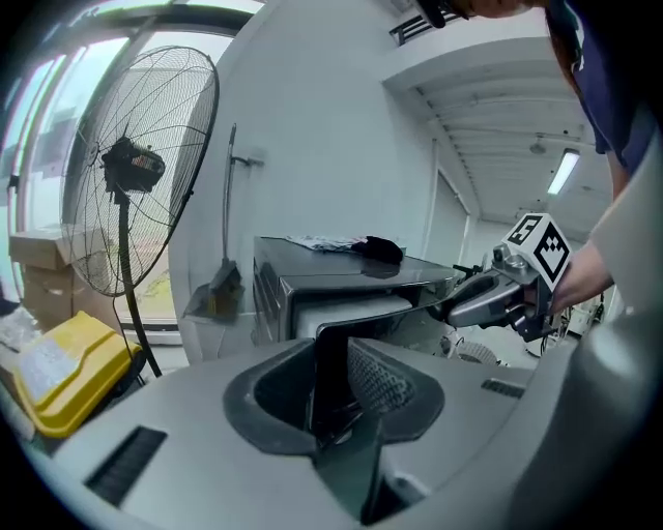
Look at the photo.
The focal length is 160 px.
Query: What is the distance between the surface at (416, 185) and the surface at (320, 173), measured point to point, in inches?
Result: 52.4 in
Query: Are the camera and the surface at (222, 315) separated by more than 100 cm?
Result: no
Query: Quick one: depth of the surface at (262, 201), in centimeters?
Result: 74.0 cm
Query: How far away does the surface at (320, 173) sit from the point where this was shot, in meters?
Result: 0.885 m
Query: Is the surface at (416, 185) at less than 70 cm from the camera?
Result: no
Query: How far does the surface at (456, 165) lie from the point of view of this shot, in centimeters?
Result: 215.7 cm
